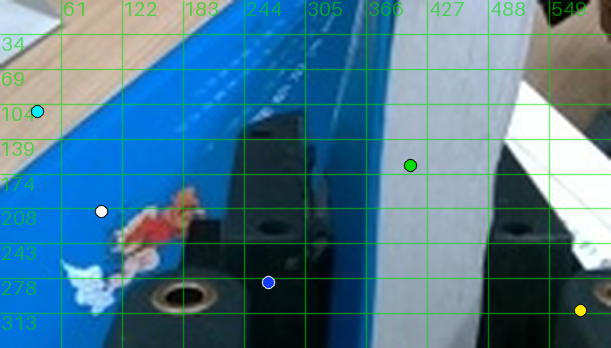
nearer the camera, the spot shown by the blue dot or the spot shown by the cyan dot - the spot shown by the blue dot
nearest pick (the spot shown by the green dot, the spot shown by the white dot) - the spot shown by the green dot
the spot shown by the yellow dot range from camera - 7.3 centimeters
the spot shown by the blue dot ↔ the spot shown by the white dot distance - 18.5 centimeters
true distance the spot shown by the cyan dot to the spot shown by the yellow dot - 28.0 centimeters
